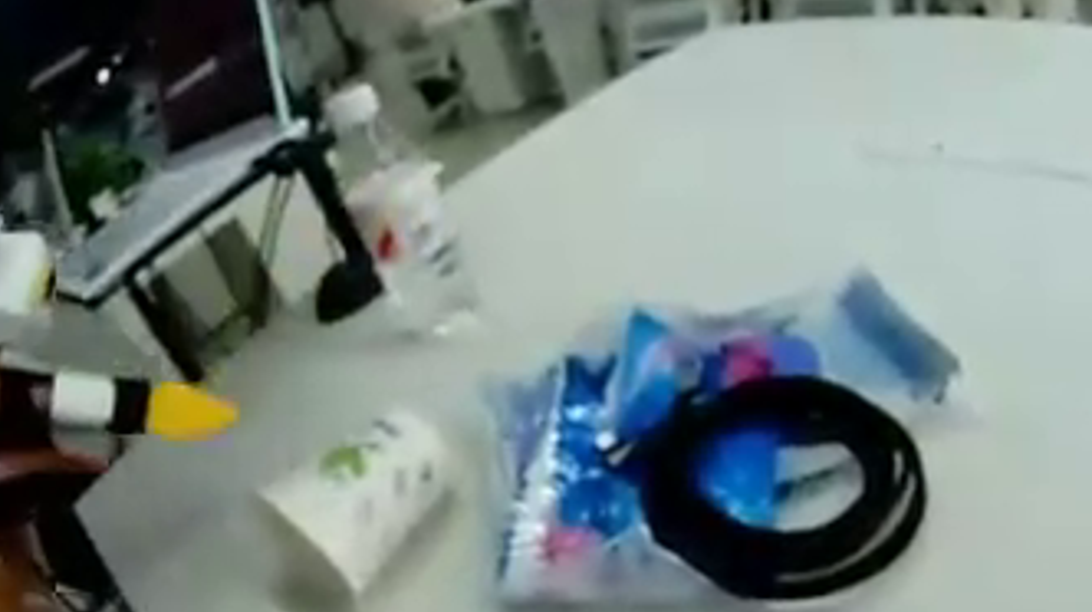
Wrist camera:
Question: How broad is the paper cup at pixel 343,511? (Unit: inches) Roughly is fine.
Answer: 2 inches

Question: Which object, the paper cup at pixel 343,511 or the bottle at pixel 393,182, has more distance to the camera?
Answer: The bottle

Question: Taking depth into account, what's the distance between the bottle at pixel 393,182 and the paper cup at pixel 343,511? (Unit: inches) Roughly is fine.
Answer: 9 inches

